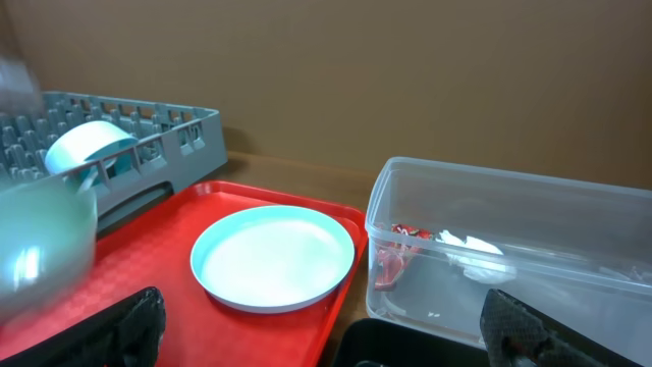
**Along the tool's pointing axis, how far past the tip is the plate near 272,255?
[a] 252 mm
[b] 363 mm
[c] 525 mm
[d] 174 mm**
[a] 252 mm

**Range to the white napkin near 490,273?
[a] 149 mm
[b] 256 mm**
[b] 256 mm

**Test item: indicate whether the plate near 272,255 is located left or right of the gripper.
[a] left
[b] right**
[a] left

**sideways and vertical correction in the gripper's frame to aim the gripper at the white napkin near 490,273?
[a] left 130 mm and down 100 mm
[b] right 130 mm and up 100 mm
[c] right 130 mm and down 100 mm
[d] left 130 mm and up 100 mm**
[c] right 130 mm and down 100 mm

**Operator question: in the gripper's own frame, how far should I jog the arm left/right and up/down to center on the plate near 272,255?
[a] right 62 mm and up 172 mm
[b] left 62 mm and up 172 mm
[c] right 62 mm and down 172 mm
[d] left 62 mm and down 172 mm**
[d] left 62 mm and down 172 mm

